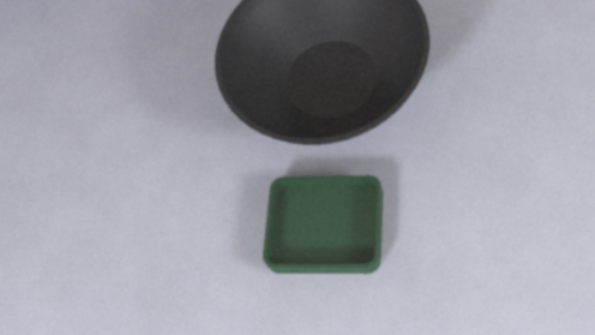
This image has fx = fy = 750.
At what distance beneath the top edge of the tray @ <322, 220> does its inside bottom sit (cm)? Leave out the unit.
1.3
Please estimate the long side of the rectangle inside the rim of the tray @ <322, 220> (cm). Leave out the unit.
9.0
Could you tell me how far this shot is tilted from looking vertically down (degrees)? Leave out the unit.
29
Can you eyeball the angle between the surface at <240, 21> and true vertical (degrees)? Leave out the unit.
29
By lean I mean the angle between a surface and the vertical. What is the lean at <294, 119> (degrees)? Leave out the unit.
51
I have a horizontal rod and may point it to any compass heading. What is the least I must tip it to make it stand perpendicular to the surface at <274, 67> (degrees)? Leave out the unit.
52
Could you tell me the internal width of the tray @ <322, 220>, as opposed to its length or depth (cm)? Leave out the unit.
7.6
